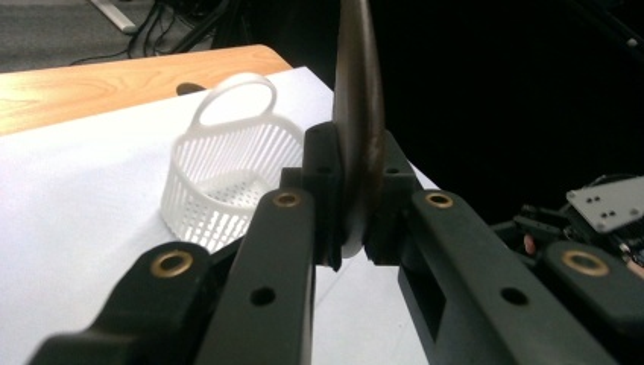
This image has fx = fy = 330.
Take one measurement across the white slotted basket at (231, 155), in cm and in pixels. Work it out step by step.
Actual span ≈ 14.8 cm
Edge pixels: (172, 229), (274, 104)
Span in pixels = √((274 - 172)² + (229 - 104)²) = 161 px
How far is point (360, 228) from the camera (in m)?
0.09
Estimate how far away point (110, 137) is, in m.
0.34
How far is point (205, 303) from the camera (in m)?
0.06
